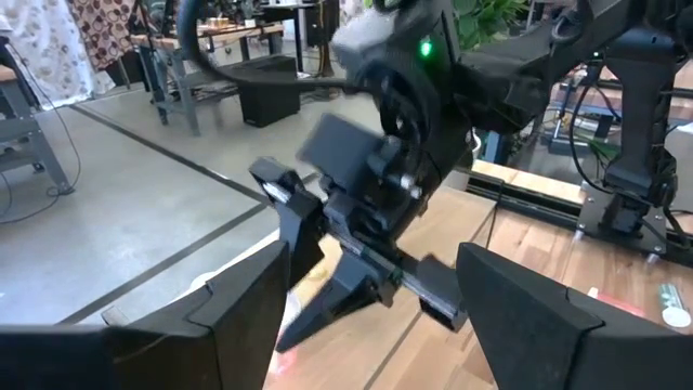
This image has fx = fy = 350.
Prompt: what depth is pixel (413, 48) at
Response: 204 millimetres, roughly.

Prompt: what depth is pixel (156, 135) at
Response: 3343 millimetres, roughly.

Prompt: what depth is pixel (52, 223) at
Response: 2176 millimetres, roughly.

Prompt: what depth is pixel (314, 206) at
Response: 248 millimetres, roughly.

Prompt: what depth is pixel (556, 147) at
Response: 2337 millimetres, roughly.

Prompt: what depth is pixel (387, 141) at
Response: 188 millimetres, roughly.

